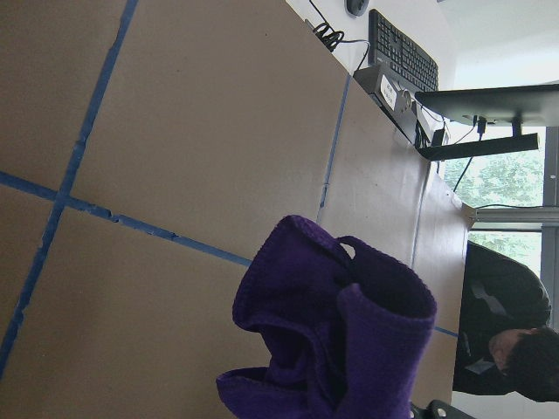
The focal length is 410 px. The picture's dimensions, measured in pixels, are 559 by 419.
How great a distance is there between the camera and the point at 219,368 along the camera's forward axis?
20.41 inches

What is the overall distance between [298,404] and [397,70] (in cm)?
109.2

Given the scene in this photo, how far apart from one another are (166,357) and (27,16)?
1.197 ft

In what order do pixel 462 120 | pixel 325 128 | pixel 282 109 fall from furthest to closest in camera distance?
pixel 462 120 > pixel 325 128 > pixel 282 109

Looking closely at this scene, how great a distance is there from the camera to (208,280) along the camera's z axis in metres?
0.506

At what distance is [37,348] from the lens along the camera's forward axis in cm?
35.9

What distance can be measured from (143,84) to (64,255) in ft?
0.646

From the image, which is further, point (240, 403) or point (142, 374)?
point (142, 374)

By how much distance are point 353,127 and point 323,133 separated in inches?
4.09

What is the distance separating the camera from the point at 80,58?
38.9 cm

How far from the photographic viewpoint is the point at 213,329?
20.13 inches

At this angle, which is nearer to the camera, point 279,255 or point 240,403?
point 279,255

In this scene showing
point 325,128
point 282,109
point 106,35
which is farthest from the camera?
point 325,128

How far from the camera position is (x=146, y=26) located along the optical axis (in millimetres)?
442

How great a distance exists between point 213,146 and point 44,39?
0.209 m

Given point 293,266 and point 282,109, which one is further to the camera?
point 282,109

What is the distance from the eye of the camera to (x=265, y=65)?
1.934 feet

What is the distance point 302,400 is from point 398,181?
798mm

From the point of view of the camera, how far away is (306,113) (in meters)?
0.662

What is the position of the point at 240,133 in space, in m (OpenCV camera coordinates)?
(-0.053, -0.107, 0.549)

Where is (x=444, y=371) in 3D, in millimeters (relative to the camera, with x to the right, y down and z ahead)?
(465, 452, 1148)

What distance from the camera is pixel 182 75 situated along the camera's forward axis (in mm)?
478

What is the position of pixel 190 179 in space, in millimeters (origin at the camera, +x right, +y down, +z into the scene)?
(-107, -39, 487)
